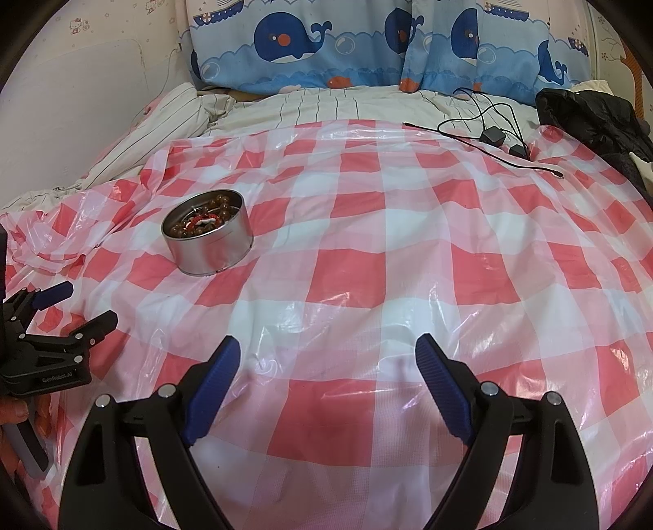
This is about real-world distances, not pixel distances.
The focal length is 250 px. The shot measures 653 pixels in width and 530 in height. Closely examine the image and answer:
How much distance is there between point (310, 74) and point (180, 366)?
3.243 ft

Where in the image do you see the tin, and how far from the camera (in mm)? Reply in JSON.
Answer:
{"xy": [211, 248], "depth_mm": 220}

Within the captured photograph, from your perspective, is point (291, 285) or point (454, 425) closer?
point (454, 425)

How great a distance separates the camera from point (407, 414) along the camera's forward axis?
0.117 metres

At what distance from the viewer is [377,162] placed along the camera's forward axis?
321mm

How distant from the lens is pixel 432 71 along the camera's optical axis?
54.9 centimetres

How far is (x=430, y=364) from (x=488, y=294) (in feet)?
0.339

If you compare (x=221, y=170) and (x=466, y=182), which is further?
(x=221, y=170)

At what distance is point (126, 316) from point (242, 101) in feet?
2.982

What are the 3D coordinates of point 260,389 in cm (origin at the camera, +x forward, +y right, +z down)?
(14.4, -4.2, 7.3)

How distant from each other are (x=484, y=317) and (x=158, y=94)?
107.8 centimetres

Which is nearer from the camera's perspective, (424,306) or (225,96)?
(424,306)

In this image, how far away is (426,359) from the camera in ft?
0.324

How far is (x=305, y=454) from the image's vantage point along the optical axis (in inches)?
4.12

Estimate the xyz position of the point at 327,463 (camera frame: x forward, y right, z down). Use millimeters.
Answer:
(99, 0, 94)

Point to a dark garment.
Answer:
(592,119)

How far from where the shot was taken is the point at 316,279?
0.188 m

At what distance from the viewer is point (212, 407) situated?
0.243 ft

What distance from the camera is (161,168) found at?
1.327 feet
